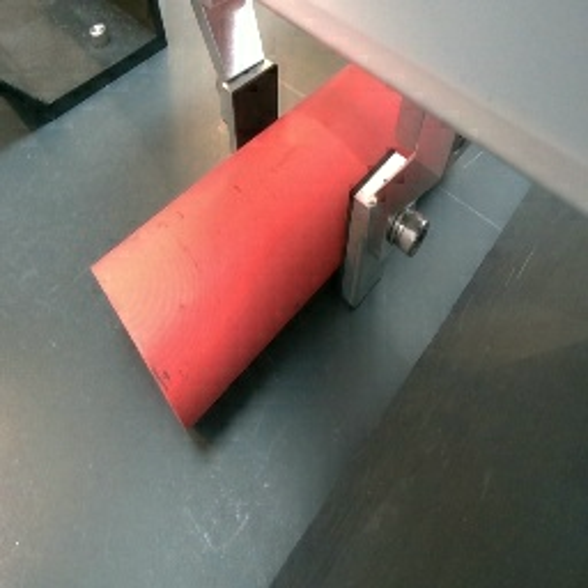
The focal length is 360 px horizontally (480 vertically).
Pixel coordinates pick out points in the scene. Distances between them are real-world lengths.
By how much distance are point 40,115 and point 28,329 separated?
108 millimetres

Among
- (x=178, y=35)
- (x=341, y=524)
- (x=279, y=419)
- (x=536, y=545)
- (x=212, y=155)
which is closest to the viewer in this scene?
(x=536, y=545)

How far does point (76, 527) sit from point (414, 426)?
101 millimetres

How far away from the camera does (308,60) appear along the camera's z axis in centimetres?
21.2

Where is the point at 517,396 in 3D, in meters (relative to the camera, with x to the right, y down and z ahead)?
(0.054, 0.018, 0.083)

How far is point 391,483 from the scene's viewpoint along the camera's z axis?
8.9 cm

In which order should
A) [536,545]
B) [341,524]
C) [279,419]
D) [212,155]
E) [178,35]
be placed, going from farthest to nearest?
[178,35]
[212,155]
[279,419]
[341,524]
[536,545]

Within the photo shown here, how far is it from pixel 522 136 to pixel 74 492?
134 mm

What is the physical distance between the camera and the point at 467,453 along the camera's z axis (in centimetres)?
8.1

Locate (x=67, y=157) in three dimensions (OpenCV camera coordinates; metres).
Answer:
(-0.112, -0.052, 0.181)

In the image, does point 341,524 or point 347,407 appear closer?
point 341,524

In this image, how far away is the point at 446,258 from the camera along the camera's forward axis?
5.67 inches

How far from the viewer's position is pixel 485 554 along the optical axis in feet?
0.211

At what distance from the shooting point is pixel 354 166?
0.429 feet

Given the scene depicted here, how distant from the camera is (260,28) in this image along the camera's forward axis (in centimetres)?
23.1

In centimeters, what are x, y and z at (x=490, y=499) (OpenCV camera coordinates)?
(4.0, 3.1, 7.1)

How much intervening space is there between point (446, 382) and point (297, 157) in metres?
0.074

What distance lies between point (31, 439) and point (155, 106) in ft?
0.457

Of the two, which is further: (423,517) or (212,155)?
(212,155)

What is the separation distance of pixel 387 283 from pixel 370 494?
2.60 inches

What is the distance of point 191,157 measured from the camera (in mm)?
177

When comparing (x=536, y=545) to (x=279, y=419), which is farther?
(x=279, y=419)

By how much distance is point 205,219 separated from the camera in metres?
0.117
